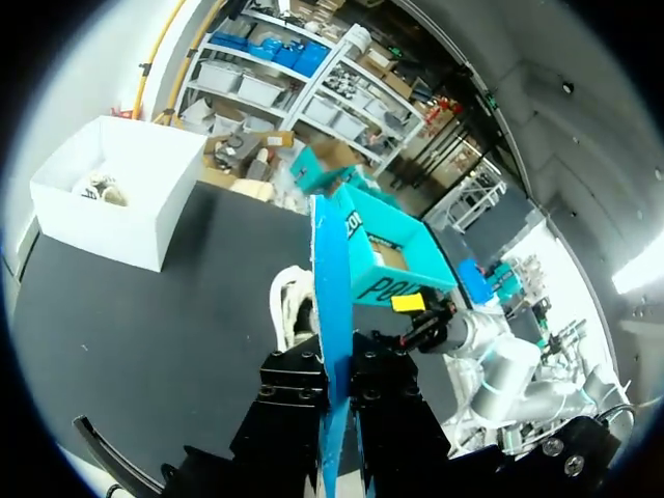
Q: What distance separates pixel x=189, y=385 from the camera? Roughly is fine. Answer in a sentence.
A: Relative to the camera, pixel x=189, y=385 sits at a depth of 0.2 m.
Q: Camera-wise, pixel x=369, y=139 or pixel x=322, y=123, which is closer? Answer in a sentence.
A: Between pixel x=369, y=139 and pixel x=322, y=123, the lens is nearest to pixel x=322, y=123.
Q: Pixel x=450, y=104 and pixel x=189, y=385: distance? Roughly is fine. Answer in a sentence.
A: The Euclidean distance from pixel x=450, y=104 to pixel x=189, y=385 measures 3.4 m.
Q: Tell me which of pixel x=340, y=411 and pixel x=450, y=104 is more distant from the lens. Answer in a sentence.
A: For pixel x=340, y=411 versus pixel x=450, y=104, the deeper object is pixel x=450, y=104.
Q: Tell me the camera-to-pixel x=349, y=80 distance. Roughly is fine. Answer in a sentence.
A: Pixel x=349, y=80 lies at roughly 1.3 m from the camera.
